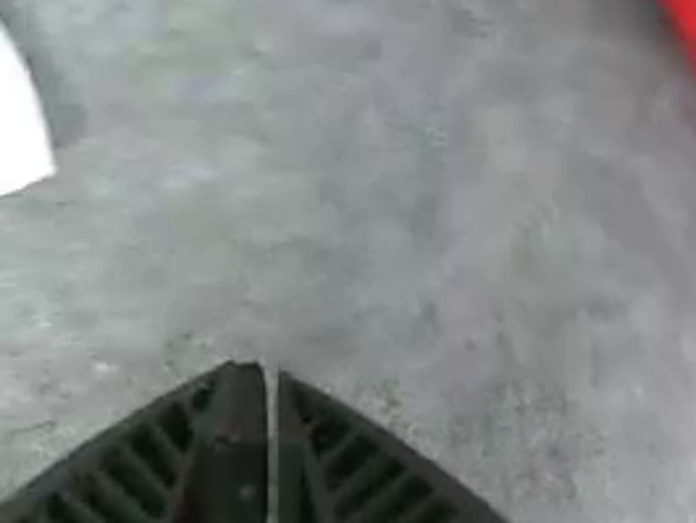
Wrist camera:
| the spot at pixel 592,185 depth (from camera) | 9 inches |
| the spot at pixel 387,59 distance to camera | 9 inches |
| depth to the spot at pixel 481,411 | 10 inches |
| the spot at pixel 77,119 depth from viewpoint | 9 inches |
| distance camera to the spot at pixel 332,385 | 10 inches |
